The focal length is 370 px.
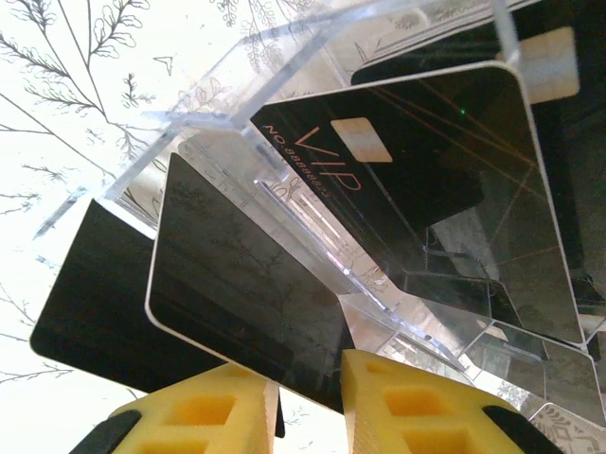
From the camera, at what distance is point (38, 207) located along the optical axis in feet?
0.351

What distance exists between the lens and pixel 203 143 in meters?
0.121

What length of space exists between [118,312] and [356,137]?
7.2cm

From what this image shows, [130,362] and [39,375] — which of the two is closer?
[130,362]

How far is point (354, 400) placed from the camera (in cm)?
7.2

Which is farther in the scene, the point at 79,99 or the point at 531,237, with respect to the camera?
the point at 79,99

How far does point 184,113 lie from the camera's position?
4.59 inches

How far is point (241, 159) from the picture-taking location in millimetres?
130

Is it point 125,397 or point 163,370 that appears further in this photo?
point 125,397

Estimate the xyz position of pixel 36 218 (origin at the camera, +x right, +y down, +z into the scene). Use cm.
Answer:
(-7.9, -0.2, 10.8)

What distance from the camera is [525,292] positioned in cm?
8.5

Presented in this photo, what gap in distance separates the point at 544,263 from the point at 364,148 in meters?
0.041

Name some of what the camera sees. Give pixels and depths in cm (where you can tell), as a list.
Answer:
- cards (95,312): 8.6 cm
- VIP card (436,180): 6.5 cm
- clear rack (227,90)

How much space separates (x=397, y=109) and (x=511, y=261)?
4.3cm

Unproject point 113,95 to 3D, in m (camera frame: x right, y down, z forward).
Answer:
(-0.055, -0.038, 0.105)

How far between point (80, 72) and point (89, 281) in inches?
2.24

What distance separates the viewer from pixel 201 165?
0.122m

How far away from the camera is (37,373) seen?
0.411 ft
